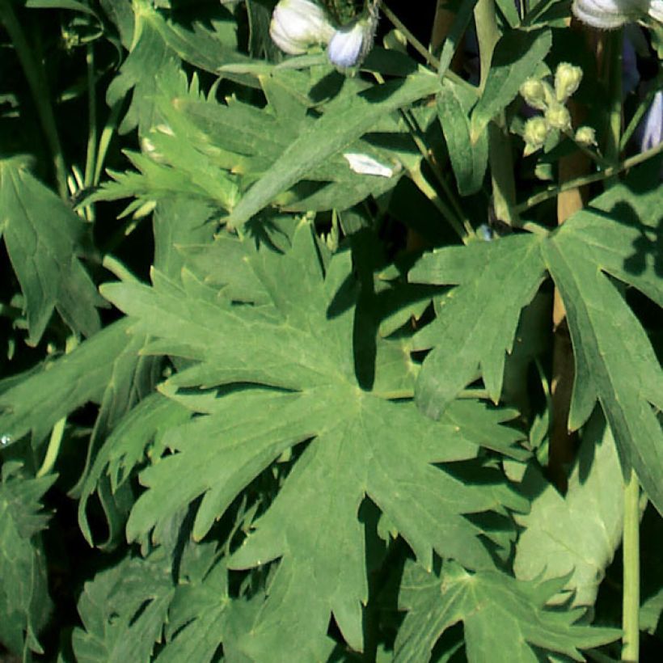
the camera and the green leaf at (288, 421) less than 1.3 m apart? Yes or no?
yes
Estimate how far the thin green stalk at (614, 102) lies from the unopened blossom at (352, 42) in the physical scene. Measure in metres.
Estimated: 0.138 m.
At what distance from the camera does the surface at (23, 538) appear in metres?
Approximately 0.788 m.
